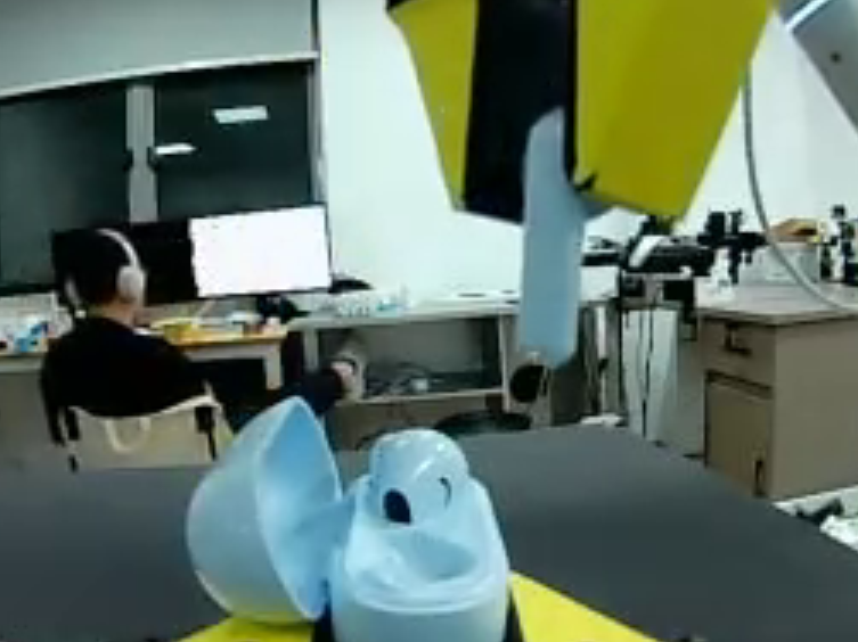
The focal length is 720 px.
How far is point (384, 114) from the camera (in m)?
2.926
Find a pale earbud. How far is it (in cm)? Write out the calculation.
Pixel: (548, 244)
Opposite edges: (553, 367), (559, 111)
Size in the image = sqrt((559 - 553)^2 + (367 - 111)^2) = 256 px
Physical size: about 3.1 cm
Distance from the camera = focal length * physical size / size in the image = 720 * 3.1 / 256 = 8.7 cm
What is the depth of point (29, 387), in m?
2.656
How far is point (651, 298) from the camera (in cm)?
222.8
